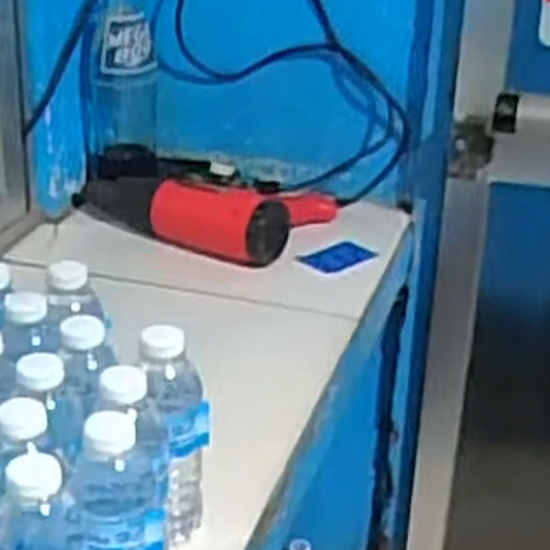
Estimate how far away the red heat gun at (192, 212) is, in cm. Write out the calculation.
Edges: (90, 159), (328, 223)
True size ≈ 29.8 cm
Apparent size = √((328 - 90)² + (223 - 159)²) = 246 px
Focal length ≈ 1120 px
Distance from the camera = focal length · true size / apparent size = 1120 · 29.8 / 246 = 135.7 cm
